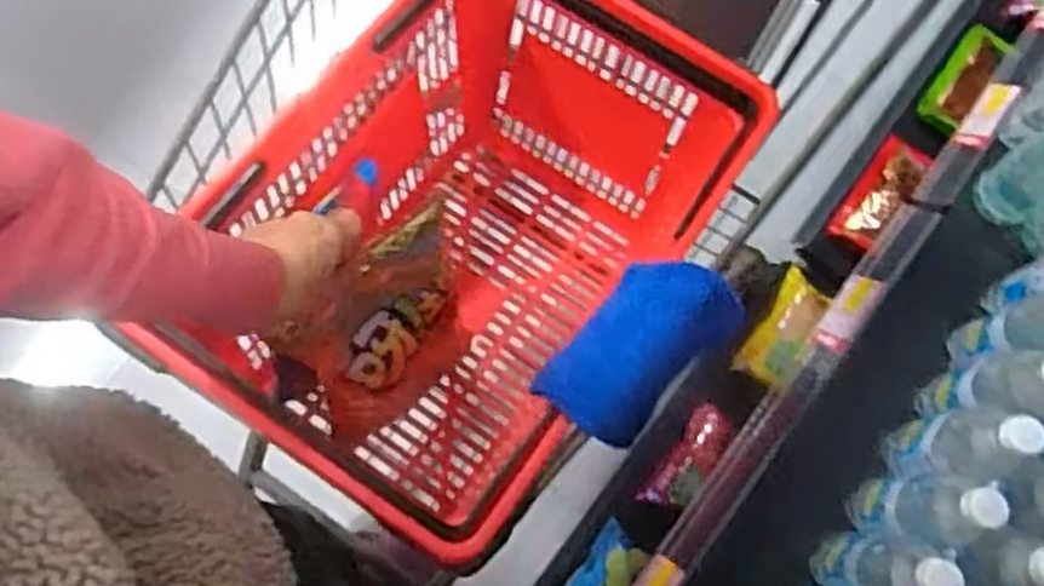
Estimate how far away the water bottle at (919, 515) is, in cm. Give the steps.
Edges: (848, 507), (1009, 513)
Real size ≈ 13.9 cm
Apparent size = √((1009 − 848)² + (513 − 507)²) = 161 px
Focal length ≈ 940 px
Depth = focal length × real size ÷ apparent size = 940 × 13.9 ÷ 161 = 81.2 cm
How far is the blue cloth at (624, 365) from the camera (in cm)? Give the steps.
Edges: (707, 267), (574, 424)
Real size ≈ 14.9 cm
Apparent size = √((707 − 574)² + (424 − 267)²) = 206 px
Depth = focal length × real size ÷ apparent size = 940 × 14.9 ÷ 206 = 68.0 cm
